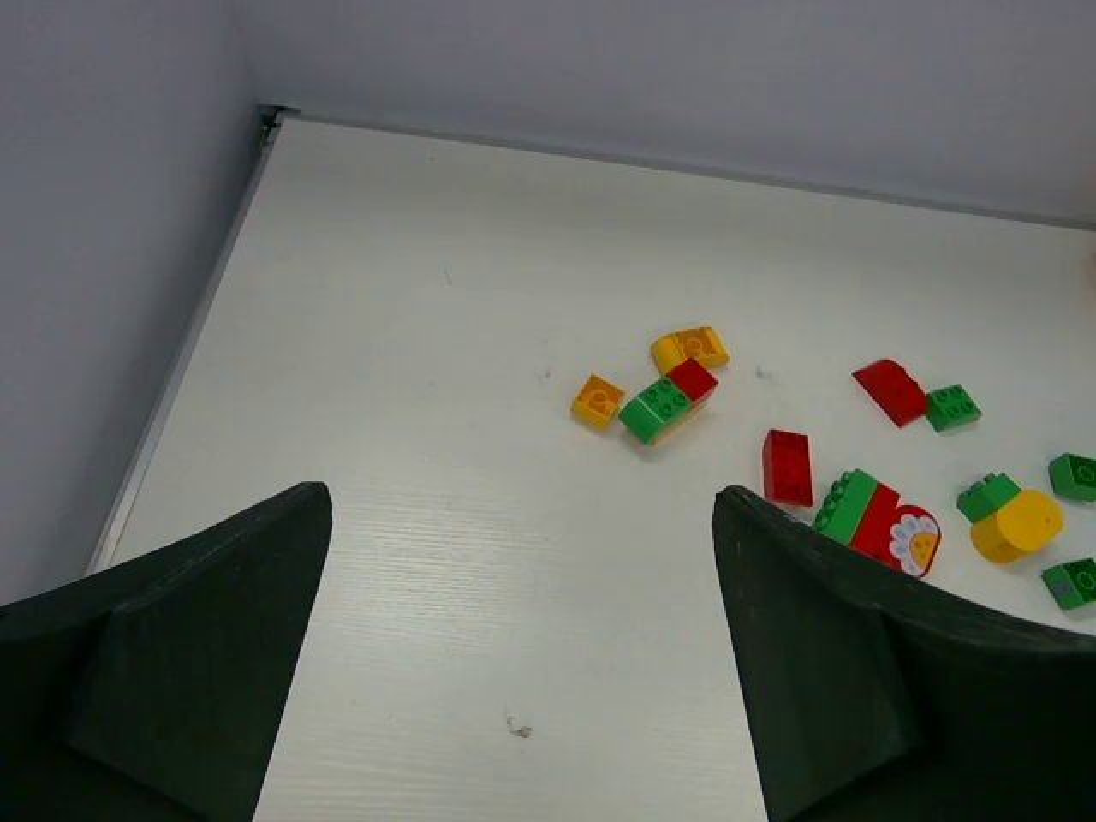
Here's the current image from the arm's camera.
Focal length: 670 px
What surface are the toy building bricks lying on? A flat white surface
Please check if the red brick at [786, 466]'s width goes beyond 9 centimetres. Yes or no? No.
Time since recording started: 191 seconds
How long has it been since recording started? It has been 191 seconds since recording started.
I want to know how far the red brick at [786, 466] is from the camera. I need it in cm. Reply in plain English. It's about 52.1 centimetres away.
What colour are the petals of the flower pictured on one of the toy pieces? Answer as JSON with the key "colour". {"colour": "white"}
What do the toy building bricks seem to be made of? Plastic
